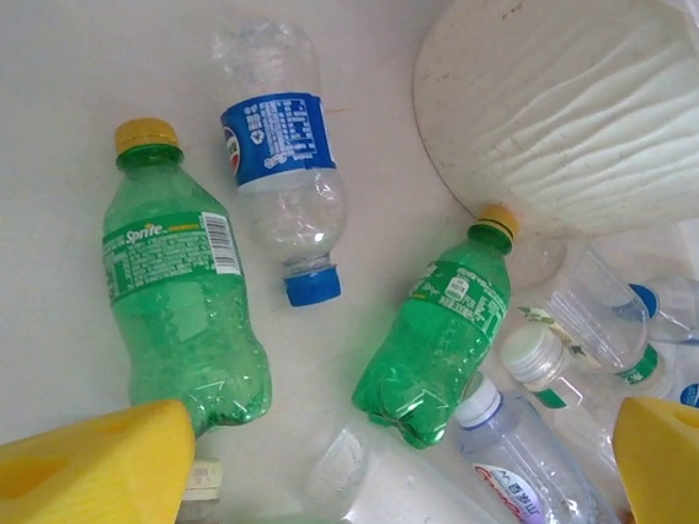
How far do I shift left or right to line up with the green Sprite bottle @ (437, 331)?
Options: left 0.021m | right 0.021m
right 0.021m
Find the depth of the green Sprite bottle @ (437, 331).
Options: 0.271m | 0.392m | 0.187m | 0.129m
0.271m
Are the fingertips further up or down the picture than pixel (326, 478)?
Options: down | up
up
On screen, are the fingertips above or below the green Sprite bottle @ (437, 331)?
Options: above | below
below
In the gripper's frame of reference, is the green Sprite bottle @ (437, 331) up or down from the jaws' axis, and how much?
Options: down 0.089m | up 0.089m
down 0.089m
